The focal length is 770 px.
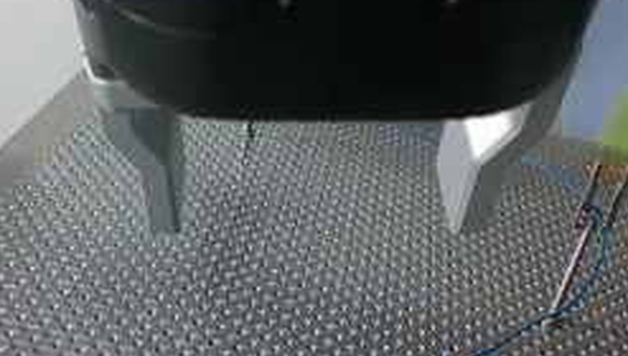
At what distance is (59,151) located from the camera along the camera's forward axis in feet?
2.778

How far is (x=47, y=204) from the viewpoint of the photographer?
0.760 meters

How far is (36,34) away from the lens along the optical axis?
1.614m

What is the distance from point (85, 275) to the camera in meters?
0.677

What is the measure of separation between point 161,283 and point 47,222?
0.142 metres

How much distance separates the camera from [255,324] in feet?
2.166

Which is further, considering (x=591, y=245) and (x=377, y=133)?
(x=377, y=133)

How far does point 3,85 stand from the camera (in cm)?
169.2

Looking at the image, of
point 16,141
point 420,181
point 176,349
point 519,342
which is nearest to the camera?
point 176,349

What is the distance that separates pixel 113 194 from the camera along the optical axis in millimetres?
792

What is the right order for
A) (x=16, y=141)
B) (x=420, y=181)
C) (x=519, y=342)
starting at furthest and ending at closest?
1. (x=420, y=181)
2. (x=16, y=141)
3. (x=519, y=342)

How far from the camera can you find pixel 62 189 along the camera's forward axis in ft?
2.571

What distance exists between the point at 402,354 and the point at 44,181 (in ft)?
1.335

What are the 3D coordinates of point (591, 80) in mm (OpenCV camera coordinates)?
(449, -159, 1304)

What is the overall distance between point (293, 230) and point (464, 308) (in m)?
0.185

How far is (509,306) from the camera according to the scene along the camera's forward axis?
2.427 ft

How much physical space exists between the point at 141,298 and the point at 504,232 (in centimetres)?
40.0

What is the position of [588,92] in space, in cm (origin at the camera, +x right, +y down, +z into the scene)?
(44.2, -13.7, 129.2)

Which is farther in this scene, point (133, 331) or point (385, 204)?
point (385, 204)

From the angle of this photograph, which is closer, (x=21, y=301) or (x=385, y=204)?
(x=21, y=301)

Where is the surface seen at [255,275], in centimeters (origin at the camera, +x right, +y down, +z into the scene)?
(-5.4, 9.1, 71.6)

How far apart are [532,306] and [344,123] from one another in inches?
14.44

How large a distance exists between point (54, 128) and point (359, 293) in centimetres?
42.0
